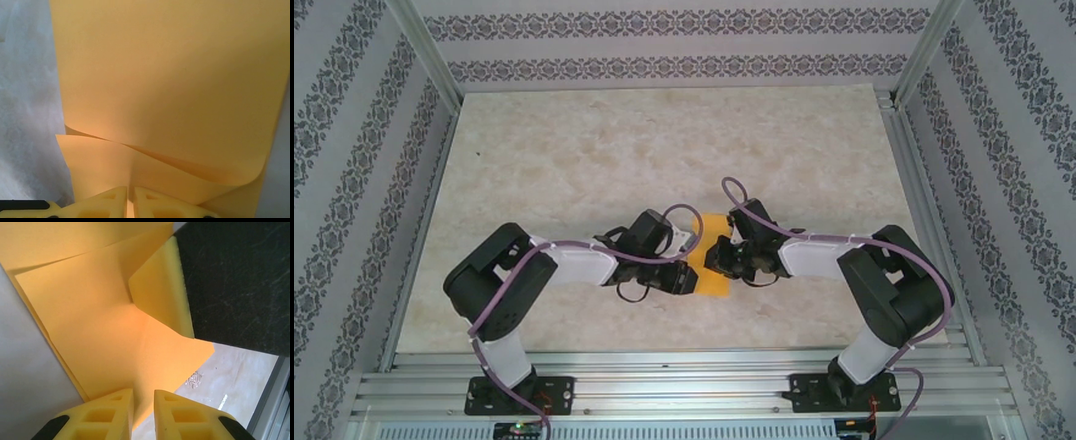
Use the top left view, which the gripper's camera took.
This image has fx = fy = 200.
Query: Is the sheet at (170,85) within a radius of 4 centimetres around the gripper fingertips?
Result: nope
